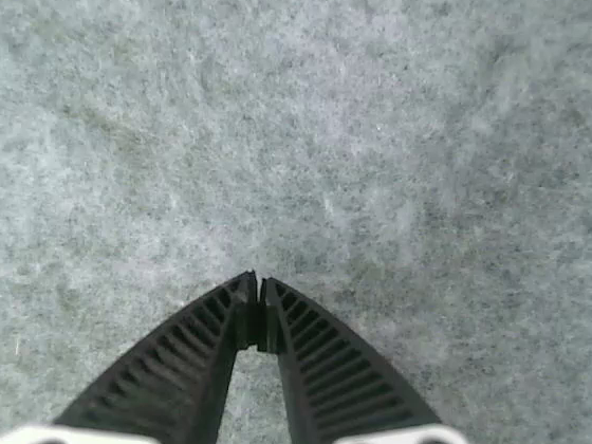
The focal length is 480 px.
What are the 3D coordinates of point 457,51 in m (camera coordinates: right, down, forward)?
(0.051, -0.054, 0.153)

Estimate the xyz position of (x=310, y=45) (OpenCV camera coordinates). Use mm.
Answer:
(5, -57, 153)

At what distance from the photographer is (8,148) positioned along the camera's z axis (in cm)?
15.3

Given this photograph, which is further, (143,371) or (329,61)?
(329,61)

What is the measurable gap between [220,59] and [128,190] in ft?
0.169

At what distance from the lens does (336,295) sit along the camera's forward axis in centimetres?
14.9

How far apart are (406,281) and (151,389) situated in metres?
0.086

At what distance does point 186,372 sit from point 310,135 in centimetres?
8.5

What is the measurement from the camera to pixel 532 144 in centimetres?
15.1

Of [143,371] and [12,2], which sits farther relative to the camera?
[12,2]

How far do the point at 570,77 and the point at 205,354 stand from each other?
13.7 centimetres

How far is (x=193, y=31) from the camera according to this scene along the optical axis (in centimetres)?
15.4

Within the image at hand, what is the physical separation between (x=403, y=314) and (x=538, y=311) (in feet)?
0.131

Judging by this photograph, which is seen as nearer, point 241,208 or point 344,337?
point 344,337

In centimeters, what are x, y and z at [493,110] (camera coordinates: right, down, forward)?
(6.2, -3.5, 15.2)

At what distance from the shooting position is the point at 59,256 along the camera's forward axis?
0.494ft

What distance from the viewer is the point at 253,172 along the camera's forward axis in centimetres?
15.1

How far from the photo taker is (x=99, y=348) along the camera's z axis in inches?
5.87

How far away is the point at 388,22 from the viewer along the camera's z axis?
0.504ft

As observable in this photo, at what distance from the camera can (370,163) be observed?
0.496ft
